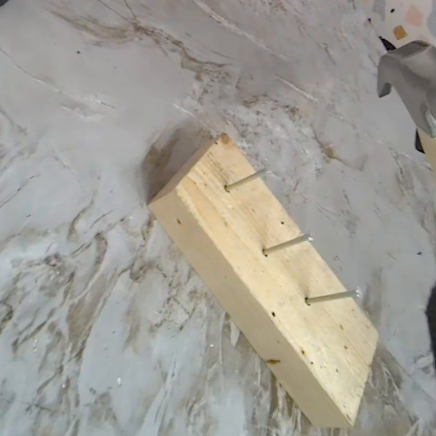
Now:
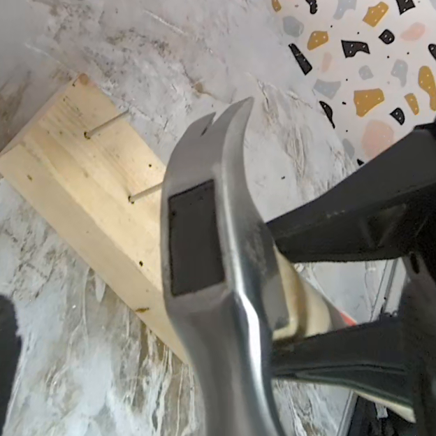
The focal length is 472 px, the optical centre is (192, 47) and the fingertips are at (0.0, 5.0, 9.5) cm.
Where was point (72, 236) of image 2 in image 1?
[211, 280]
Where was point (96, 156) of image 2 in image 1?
[235, 208]
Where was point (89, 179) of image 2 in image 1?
[229, 229]
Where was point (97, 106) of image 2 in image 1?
[235, 163]
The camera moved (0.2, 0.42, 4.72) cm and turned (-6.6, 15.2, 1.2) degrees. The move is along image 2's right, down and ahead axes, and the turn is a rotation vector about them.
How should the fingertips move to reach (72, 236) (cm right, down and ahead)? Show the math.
Same point in image 1: (211, 280)
Lens distortion: small
With the camera's turn undone = (211, 280) rotated by (6.6, -15.2, -1.2) degrees = (90, 221)
Disparity in x = 90 - 72 = 18 px
Pixels from centre = 90 - 192 = -102 px
Depth = (focal length × move right - pixels from centre × move ahead) / disparity = (472 × 0.2 - (-102) × 4.72) / 18 = (94.4 - (-481.44)) / 18 = 575.84 / 18 = 32.0 cm
Right of the camera ≈ -8.1 cm
Down from the camera ≈ 11.9 cm
From the fingertips = (right, down, depth) - fingertips = (-8.1, 11.9, 32.0) - (0.0, 5.0, 9.5) = (-8.1, 6.9, 22.5) cm
Between the fingers? no
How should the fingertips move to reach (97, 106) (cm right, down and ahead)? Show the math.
Same point in image 1: (235, 163)
Lens distortion: small
With the camera's turn undone = (235, 163) rotated by (6.6, -15.2, -1.2) degrees = (111, 108)
Disparity in x = 111 - 97 = 14 px
Pixels from centre = 111 - 192 = -81 px
Depth = (focal length × move right - pixels from centre × move ahead) / disparity = (472 × 0.2 - (-81) × 4.72) / 14 = (94.4 - (-382.32)) / 14 = 476.72 / 14 = 34.1 cm
Right of the camera ≈ -6.8 cm
Down from the camera ≈ 3.9 cm
From the fingertips = (right, down, depth) - fingertips = (-6.8, 3.9, 34.1) - (0.0, 5.0, 9.5) = (-6.8, -1.1, 24.6) cm
Between the fingers? no
